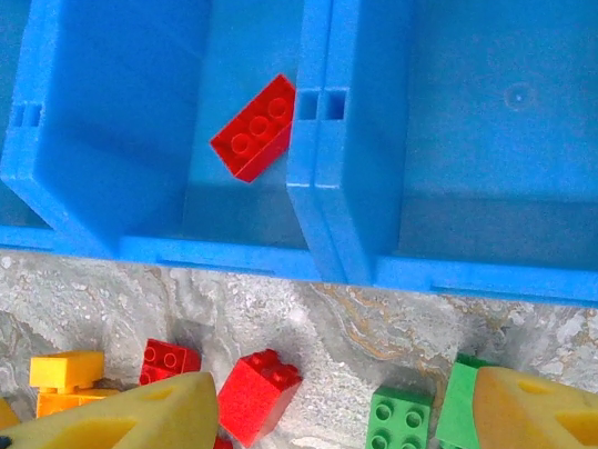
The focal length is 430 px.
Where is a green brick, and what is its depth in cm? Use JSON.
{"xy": [399, 419], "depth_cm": 22.8}
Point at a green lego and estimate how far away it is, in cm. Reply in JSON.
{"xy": [456, 433], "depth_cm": 20.7}
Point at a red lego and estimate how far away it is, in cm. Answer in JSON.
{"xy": [262, 386], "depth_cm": 24.0}
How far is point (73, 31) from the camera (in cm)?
22.2
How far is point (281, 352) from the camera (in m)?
0.273
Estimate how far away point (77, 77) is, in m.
0.225
